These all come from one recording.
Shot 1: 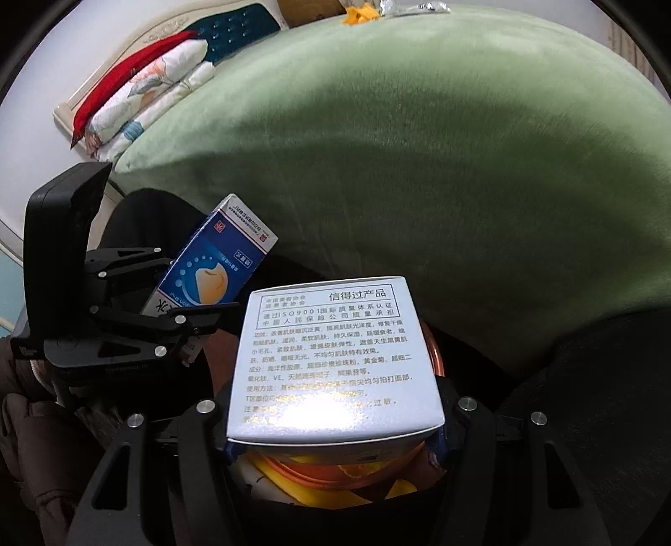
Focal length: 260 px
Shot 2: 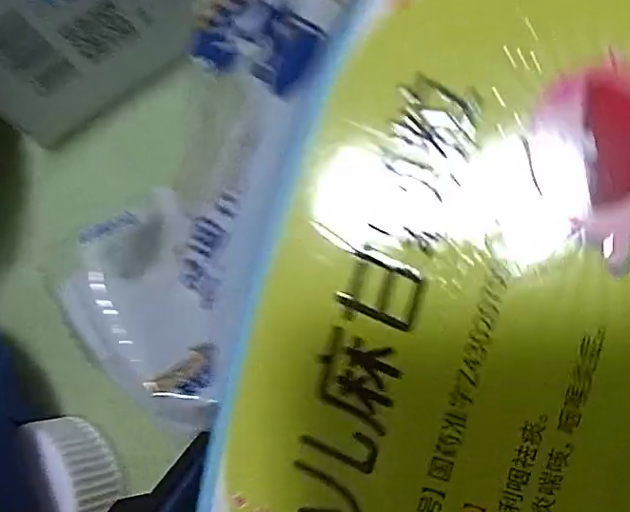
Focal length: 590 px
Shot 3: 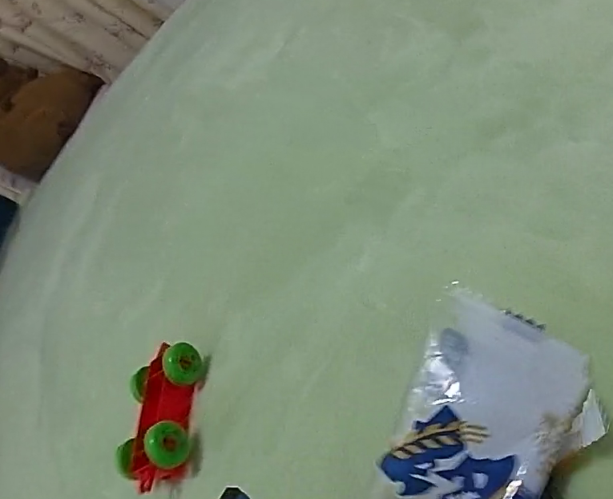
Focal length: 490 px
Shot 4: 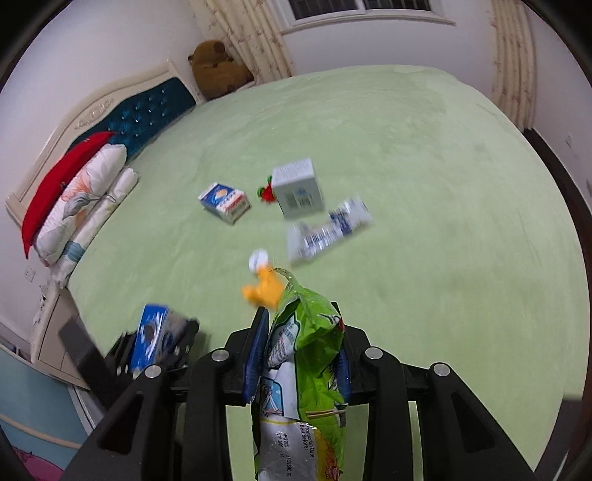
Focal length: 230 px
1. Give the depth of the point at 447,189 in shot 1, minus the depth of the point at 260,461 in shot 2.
2.7 centimeters
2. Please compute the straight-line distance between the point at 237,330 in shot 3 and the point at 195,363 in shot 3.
2.5 centimeters
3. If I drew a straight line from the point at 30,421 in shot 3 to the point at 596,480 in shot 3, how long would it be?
55.5 centimeters
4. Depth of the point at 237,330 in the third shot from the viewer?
21.0 centimeters
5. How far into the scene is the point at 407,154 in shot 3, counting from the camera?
18.2 centimeters
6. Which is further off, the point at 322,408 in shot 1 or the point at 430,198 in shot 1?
the point at 430,198 in shot 1
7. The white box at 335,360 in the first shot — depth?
7.9 centimeters
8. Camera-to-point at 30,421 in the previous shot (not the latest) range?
46.9 centimeters
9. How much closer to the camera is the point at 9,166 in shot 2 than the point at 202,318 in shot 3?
8.4 centimeters
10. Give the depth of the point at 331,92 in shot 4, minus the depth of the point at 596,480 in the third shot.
60.7 centimeters
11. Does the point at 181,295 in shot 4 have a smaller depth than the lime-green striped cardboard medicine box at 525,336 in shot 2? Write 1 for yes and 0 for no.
0
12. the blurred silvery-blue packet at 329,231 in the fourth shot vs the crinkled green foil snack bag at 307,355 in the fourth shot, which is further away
the blurred silvery-blue packet
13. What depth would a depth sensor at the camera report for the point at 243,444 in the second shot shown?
8.2 centimeters
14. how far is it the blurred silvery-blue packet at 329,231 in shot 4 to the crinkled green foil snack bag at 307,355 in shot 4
22.2 centimeters
